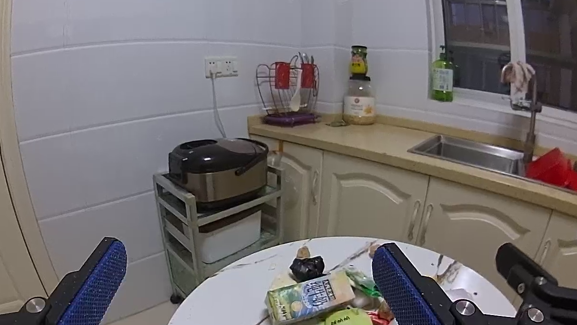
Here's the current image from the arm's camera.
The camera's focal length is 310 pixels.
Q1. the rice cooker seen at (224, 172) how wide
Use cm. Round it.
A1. approximately 24 centimetres

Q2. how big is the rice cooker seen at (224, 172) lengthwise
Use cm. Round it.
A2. approximately 37 centimetres

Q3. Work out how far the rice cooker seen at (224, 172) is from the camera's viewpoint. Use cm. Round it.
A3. approximately 105 centimetres

